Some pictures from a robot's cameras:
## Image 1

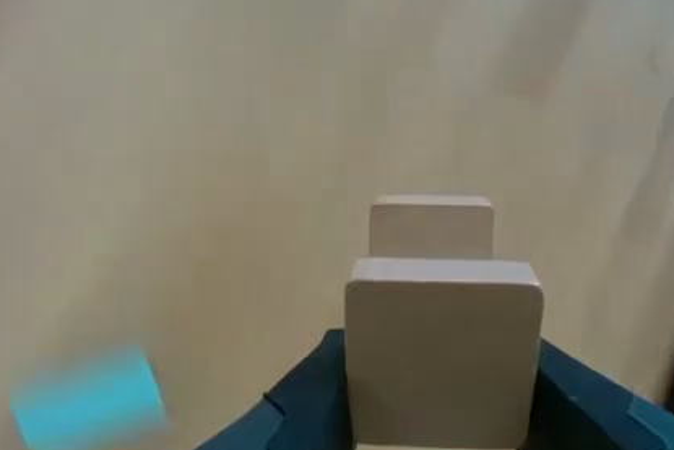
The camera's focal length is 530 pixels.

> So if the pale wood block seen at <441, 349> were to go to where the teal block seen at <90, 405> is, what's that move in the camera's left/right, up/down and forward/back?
15.7 cm left / 5.7 cm down / 17.7 cm forward
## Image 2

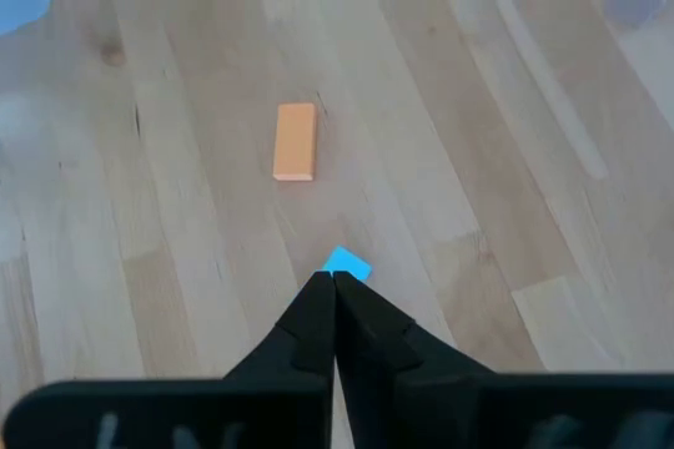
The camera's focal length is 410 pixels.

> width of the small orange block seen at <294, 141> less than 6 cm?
Yep
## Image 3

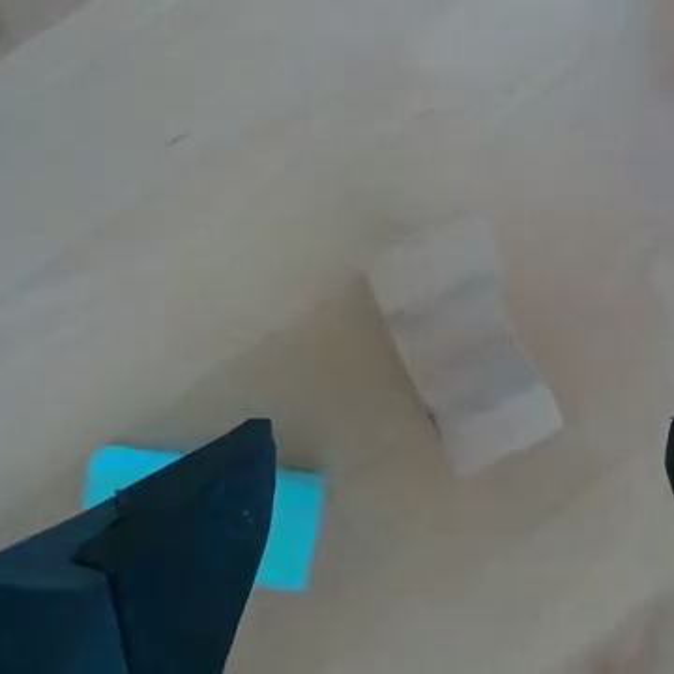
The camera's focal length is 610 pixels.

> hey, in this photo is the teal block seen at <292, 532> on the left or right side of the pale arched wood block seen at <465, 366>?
Left
